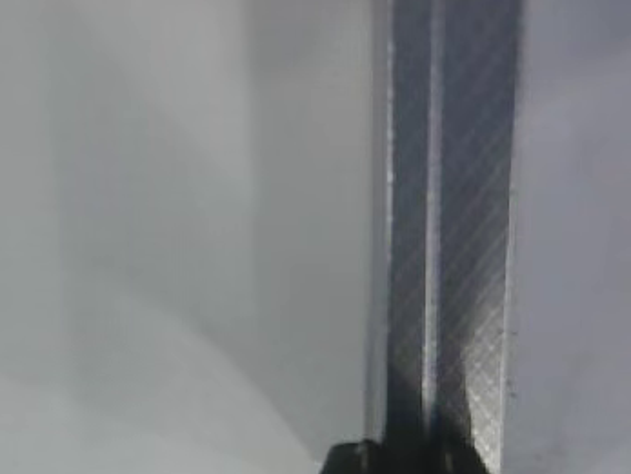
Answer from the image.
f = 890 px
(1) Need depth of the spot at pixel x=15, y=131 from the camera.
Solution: Close to 118 millimeters.
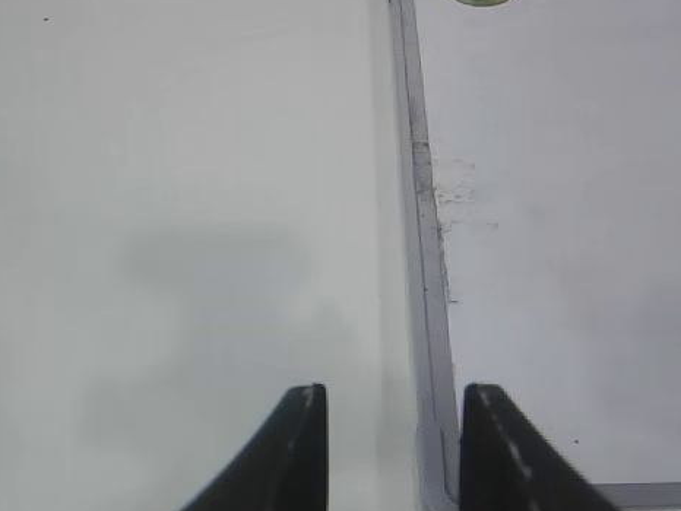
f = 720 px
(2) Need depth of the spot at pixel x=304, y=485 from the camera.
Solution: Close to 93 millimeters.
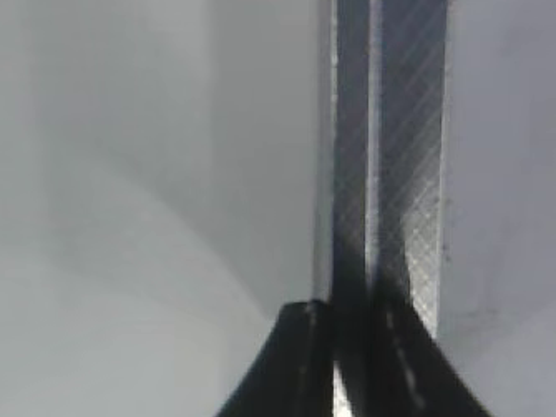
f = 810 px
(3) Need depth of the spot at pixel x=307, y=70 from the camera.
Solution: Close to 120 millimeters.
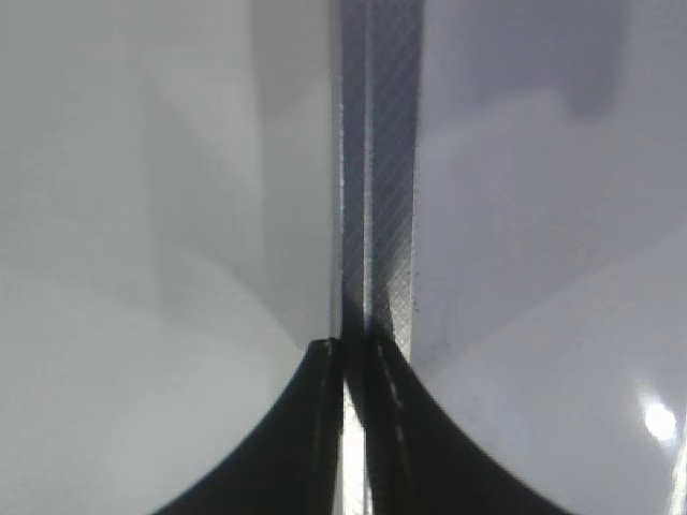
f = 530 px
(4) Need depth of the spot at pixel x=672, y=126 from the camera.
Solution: Close to 122 millimeters.
